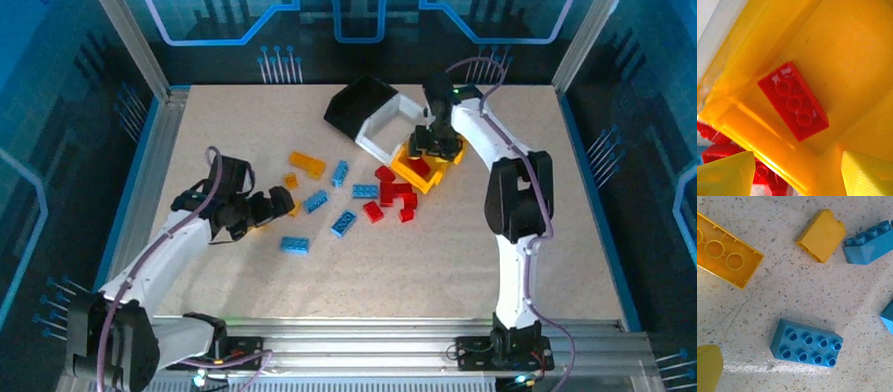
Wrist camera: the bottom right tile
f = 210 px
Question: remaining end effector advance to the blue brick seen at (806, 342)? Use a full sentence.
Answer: Moving straight along its axis, the tool tip reaches the level of the blue brick seen at (806, 342) after 7.2 centimetres.

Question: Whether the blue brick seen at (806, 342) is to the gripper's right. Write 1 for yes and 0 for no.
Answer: 0

